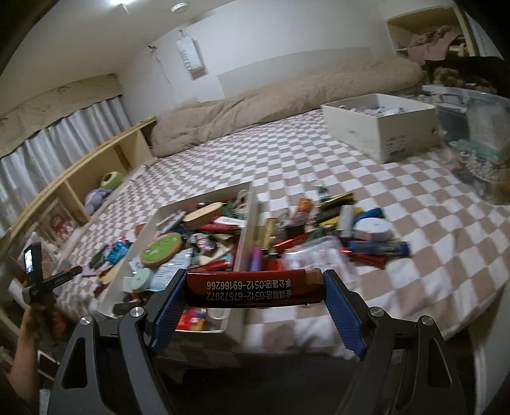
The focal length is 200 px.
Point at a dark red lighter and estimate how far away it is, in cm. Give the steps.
Location: (251, 289)
Opposite edges: (255, 271), (255, 308)
Size in pixels = 308 - 271 = 37 px
Real size ≈ 1.9 cm
Depth = focal length × real size / size in pixels = 200 × 1.9 / 37 = 10.3 cm
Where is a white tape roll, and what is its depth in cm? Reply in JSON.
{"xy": [373, 228], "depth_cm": 22.9}
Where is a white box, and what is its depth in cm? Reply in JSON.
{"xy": [247, 237], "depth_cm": 28.8}
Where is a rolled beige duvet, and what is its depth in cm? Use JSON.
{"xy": [287, 99], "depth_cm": 93.9}
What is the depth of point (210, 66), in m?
1.067
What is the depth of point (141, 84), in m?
1.125
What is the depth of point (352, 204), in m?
0.316
